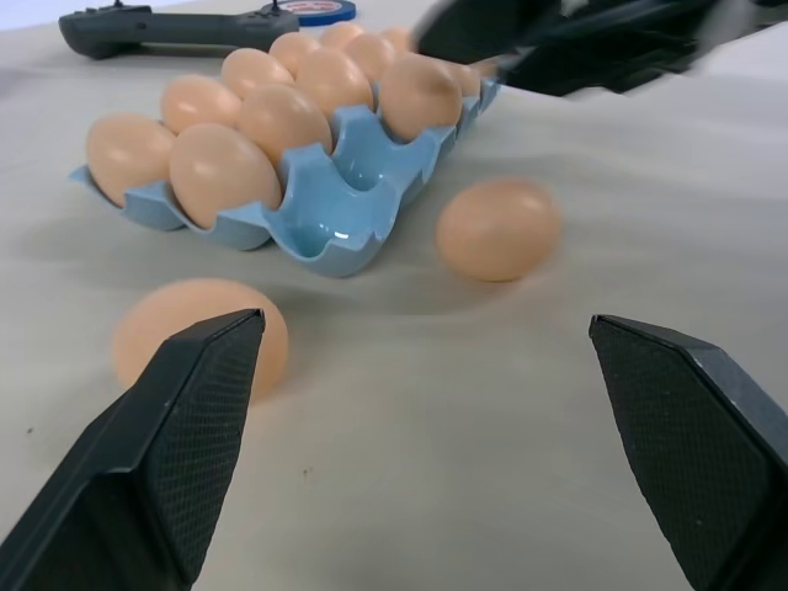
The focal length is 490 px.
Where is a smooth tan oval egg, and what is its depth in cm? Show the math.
Location: (129, 147)
Edges: (91, 174), (166, 129)
Size in the image = √((166 - 91)² + (174 - 129)²) = 87 px
Physical size ≈ 3.9 cm
Distance = focal length × physical size / size in the image = 490 × 3.9 / 87 = 22.0 cm
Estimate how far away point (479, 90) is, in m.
0.269
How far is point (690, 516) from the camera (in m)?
0.071
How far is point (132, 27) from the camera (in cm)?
43.5
